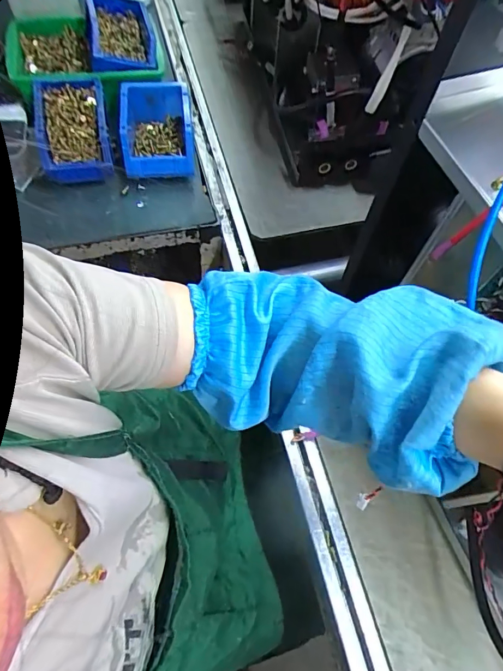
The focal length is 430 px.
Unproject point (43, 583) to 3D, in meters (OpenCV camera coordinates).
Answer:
(-0.106, 0.127, 0.220)

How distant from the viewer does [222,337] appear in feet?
0.925

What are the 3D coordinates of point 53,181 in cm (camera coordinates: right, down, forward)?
(-29.4, -22.8, 64.0)

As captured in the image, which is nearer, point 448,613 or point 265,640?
point 448,613

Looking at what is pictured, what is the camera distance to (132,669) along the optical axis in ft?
0.849

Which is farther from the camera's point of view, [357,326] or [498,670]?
[498,670]

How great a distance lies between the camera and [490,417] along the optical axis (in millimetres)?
219

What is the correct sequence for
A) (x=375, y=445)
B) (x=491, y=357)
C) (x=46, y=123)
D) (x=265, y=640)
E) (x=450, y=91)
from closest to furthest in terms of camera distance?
(x=491, y=357) → (x=375, y=445) → (x=450, y=91) → (x=265, y=640) → (x=46, y=123)

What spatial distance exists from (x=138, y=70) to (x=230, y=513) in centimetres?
71.5

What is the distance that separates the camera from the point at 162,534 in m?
0.307

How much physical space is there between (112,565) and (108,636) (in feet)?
0.120

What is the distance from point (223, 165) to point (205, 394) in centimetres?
55.3

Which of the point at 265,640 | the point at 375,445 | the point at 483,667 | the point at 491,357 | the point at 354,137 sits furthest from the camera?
the point at 354,137

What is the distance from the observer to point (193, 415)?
0.624 m

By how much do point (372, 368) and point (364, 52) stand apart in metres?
0.681

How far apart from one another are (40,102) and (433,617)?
84.8 centimetres

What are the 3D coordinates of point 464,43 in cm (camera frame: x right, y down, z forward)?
(14.8, -20.3, 30.0)

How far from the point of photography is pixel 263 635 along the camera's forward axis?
559 mm

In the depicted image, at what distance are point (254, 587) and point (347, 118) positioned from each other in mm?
724

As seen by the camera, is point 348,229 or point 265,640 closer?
point 265,640

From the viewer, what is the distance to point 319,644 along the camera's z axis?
37.01 inches

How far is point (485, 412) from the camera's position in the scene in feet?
0.720

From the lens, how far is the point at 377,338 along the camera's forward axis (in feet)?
0.832
